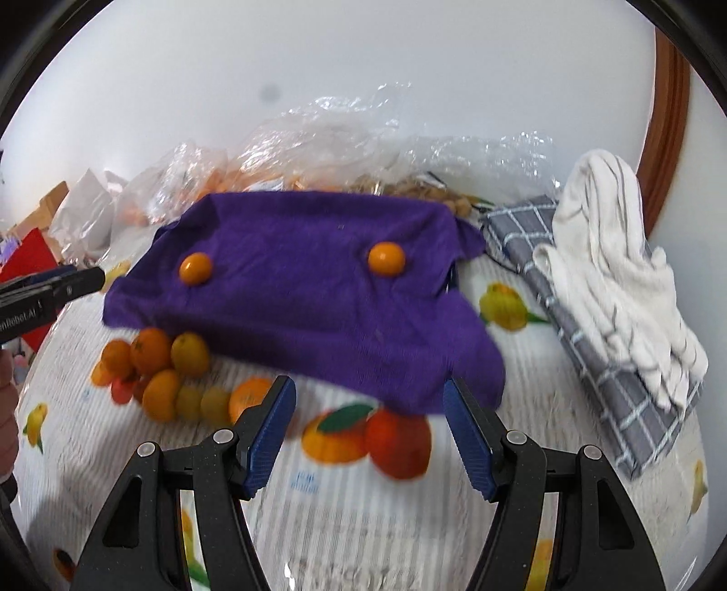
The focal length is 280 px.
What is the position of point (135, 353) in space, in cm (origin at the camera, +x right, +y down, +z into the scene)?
(-18.4, 3.5, 16.2)

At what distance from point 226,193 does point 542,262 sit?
0.391m

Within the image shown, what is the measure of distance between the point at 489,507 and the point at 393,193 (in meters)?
0.328

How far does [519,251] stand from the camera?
25.0 centimetres

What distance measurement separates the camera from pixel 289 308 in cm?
23.2

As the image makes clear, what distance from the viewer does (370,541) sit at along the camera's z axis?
119 millimetres

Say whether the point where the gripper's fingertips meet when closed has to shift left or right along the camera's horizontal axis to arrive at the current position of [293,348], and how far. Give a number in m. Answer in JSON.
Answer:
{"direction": "left", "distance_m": 0.050}

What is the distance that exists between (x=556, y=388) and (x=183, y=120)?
2.178 feet

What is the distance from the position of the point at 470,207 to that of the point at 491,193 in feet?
0.145

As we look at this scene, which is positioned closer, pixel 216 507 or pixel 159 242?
pixel 216 507

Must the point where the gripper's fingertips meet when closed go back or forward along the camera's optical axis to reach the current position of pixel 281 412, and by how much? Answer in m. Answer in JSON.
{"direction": "back", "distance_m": 0.040}

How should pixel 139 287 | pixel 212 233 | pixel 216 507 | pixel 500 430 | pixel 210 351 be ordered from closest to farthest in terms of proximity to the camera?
1. pixel 216 507
2. pixel 500 430
3. pixel 210 351
4. pixel 139 287
5. pixel 212 233

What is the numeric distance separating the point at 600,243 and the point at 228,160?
1.623 feet

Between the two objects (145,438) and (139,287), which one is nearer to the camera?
(145,438)

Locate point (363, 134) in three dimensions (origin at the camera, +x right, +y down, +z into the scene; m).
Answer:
(-0.007, -0.235, 0.325)

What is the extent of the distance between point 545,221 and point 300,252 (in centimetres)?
28.4

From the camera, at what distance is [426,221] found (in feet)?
0.955

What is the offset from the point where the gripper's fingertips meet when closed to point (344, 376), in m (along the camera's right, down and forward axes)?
(-0.017, 0.008, 0.052)

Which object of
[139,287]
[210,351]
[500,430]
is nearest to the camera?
[500,430]

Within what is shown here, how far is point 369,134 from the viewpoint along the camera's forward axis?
0.322 m

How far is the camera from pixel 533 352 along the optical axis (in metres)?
0.207

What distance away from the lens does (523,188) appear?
0.977ft

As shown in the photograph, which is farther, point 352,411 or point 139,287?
point 139,287

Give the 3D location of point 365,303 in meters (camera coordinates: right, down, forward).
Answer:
(-0.003, -0.004, 0.234)

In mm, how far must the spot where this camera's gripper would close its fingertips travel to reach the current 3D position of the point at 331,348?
50

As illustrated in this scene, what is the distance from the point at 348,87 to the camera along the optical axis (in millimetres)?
307

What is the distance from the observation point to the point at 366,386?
17.9 centimetres
